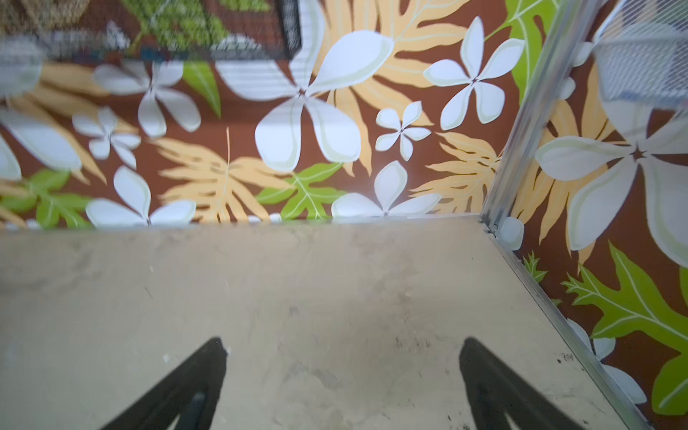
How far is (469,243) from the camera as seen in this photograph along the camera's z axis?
1.408ft

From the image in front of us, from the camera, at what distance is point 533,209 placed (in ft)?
1.385

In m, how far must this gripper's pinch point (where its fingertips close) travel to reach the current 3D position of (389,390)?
0.212

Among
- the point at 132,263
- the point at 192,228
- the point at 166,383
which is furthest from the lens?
the point at 192,228

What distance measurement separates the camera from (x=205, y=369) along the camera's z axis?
81 millimetres

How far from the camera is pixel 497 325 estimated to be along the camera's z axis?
1.025 ft

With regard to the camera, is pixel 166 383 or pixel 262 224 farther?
pixel 262 224

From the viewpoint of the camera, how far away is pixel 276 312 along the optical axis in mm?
331

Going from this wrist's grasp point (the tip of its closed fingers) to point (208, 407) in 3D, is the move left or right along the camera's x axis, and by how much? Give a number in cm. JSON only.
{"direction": "left", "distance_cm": 4.7}

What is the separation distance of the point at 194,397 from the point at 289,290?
288mm

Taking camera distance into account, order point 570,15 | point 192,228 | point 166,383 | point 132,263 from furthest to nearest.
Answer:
1. point 192,228
2. point 132,263
3. point 570,15
4. point 166,383

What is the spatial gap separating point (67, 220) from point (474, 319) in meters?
0.766

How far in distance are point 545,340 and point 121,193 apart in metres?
0.723

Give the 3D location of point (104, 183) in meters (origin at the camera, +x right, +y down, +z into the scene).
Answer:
(-0.449, -0.054, 0.453)

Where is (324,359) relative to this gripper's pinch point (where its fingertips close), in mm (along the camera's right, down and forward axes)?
(-21, 108, 189)

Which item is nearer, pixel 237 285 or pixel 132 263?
pixel 237 285

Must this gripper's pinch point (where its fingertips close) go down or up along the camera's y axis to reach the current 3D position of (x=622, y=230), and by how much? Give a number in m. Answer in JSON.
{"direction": "up", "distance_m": 0.032}

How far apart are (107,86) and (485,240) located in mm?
658

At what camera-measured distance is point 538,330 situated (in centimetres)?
30.5

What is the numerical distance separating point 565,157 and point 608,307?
19.7cm

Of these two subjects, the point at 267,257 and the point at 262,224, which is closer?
the point at 267,257

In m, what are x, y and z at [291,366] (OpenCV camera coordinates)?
(-0.058, 0.164, 0.278)

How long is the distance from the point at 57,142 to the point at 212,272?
341 mm

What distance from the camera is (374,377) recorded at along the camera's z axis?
0.268 meters

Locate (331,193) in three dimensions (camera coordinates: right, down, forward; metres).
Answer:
(-0.022, -0.039, 0.488)

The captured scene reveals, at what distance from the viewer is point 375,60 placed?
0.360 meters

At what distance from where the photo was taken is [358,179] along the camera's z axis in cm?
47.3
